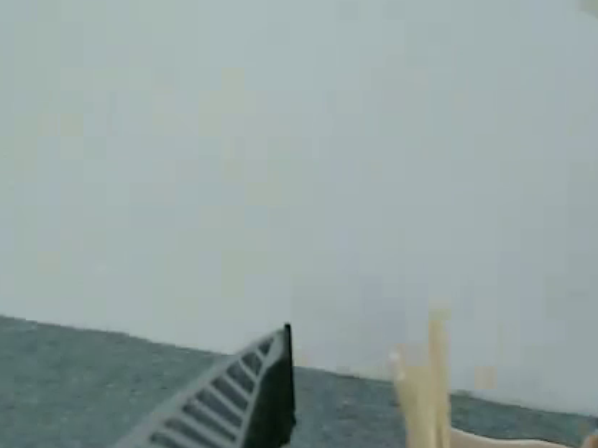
Can you tell how far the surface at x=278, y=75 is from the camera? A rough figure will do.
Answer:
Its depth is about 45 centimeters.
Please tell me whether the surface at x=171, y=59 or the surface at x=575, y=430 is farther from the camera.
Answer:
Looks like the surface at x=575, y=430.
Work out how far the surface at x=147, y=204 is from the camera's viewpoint. A rough figure will do.
Answer:
I'd estimate 50 centimeters.
Which would the camera see as farther away: the surface at x=115, y=167 or the surface at x=572, y=15?
Answer:
Farther: the surface at x=115, y=167
Could you estimate how far the surface at x=148, y=59 is from the camera? A rough figure will do.
Answer:
About 45 centimeters.
How far is the surface at x=572, y=15 from the surface at x=171, y=59? A rough figure will do.
Answer:
Somewhere around 27 centimeters.
